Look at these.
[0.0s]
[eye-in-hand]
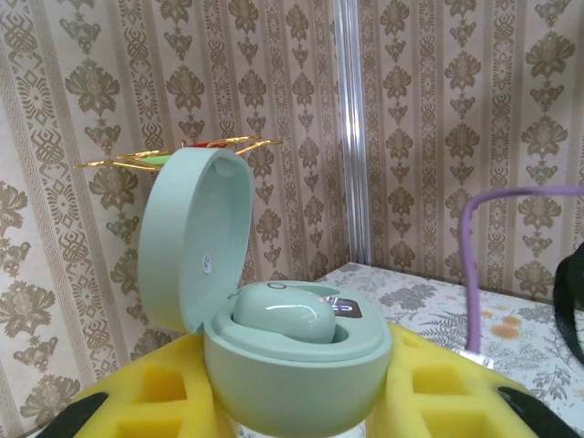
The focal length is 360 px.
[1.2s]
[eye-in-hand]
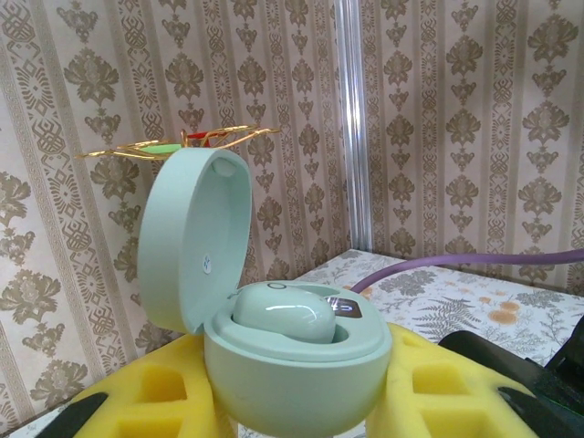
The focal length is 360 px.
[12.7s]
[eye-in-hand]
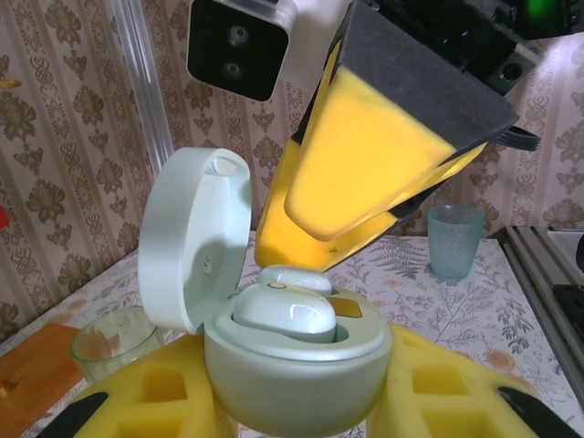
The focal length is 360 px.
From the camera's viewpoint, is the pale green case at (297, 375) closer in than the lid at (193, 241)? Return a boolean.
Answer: True
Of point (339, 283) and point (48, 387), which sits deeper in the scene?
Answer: Point (339, 283)
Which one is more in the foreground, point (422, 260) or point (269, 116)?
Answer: Point (422, 260)
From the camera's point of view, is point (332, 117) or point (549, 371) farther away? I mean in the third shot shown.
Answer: Point (549, 371)
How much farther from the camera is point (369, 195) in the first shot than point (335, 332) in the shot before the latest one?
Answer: 0.835 meters
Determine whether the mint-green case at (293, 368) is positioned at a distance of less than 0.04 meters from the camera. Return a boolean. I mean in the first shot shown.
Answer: False
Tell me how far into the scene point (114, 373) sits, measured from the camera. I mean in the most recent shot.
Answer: 0.067 meters
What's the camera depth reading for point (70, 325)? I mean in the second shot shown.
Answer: 0.500 meters
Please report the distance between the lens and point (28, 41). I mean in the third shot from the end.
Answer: 0.433 meters
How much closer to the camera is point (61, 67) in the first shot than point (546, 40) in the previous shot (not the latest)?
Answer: 0.135 meters
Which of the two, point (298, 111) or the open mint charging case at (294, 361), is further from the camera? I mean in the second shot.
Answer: Point (298, 111)
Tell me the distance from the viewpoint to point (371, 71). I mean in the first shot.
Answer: 0.824 meters
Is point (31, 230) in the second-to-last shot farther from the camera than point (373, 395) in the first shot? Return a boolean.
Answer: True
